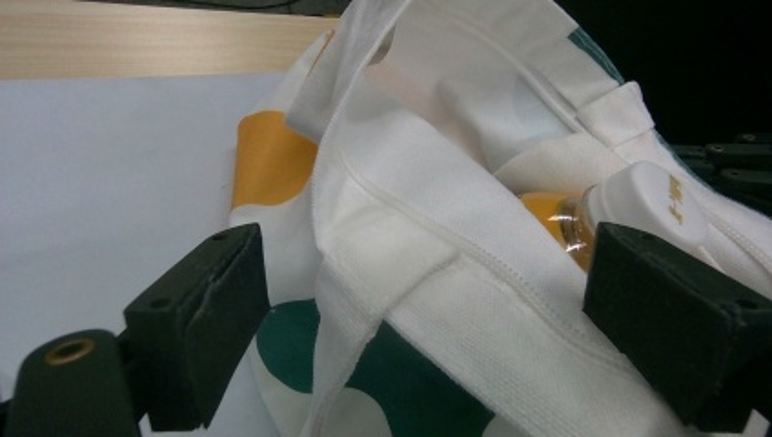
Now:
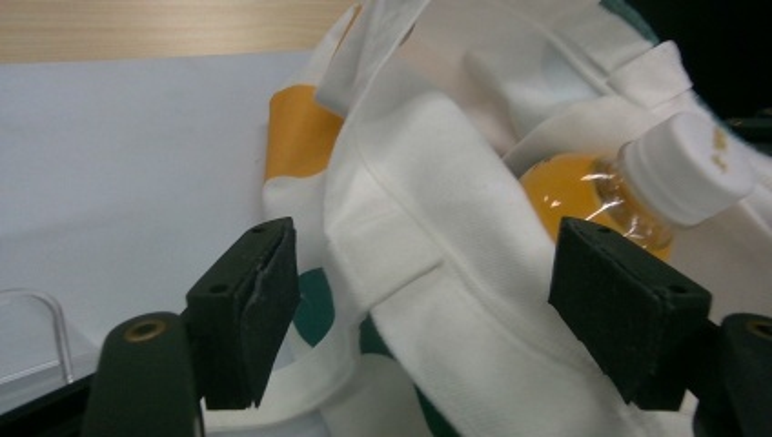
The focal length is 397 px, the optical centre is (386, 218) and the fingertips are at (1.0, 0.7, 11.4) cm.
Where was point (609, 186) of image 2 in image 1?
[573, 229]
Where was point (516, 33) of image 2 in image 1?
[488, 63]
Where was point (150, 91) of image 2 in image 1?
[112, 113]
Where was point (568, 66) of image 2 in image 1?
[539, 99]
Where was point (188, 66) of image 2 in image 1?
[154, 87]
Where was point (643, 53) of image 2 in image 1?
[609, 91]
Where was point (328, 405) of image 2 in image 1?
out of view
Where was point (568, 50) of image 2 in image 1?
[539, 83]
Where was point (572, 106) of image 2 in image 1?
[542, 142]
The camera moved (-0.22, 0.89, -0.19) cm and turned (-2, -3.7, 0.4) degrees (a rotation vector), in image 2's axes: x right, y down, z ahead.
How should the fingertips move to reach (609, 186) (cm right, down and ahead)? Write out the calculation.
Match in image 1: (573, 229)
Lens distortion: small
With the camera's turn undone = (573, 229) rotated by (2, 3.7, -0.4) degrees = (605, 214)
Shift in y = 214 − 186 = 28 px
Pixels from centre = 214 − 218 = -4 px
Depth = (focal length × move down − pixels from centre × move ahead) / shift = (397 × 0.89 − (-4) × (-0.19)) / 28 = (353.33 − 0.76) / 28 = 352.57 / 28 = 12.6 cm
Right of the camera = (x − centre x) × depth / focal length = (609 − 386) × 12.6 / 397 = 7.1 cm
Down from the camera = (y − centre y) × depth / focal length = (186 − 218) × 12.6 / 397 = -1.0 cm
Offset = (right, down, depth) − fingertips = (7.1, -1.0, 12.6) − (1.0, 0.7, 11.4) = (6.1, -1.7, 1.2) cm
Between the fingers? no
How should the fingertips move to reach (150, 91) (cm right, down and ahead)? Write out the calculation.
Match in image 1: (112, 113)
Lens distortion: small
With the camera's turn undone = (112, 113) rotated by (2, 3.7, -0.4) degrees = (145, 104)
Shift in y = 104 − 91 = 13 px
Pixels from centre = 104 − 218 = -114 px
Depth = (focal length × move down − pixels from centre × move ahead) / shift = (397 × 0.89 − (-114) × (-0.19)) / 13 = (353.33 − 21.66) / 13 = 331.67 / 13 = 25.5 cm
Right of the camera = (x − centre x) × depth / focal length = (150 − 386) × 25.5 / 397 = -15.2 cm
Down from the camera = (y − centre y) × depth / focal length = (91 − 218) × 25.5 / 397 = -8.2 cm
Offset = (right, down, depth) − fingertips = (-15.2, -8.2, 25.5) − (1.0, 0.7, 11.4) = (-16.2, -8.9, 14.1) cm
Between the fingers? no
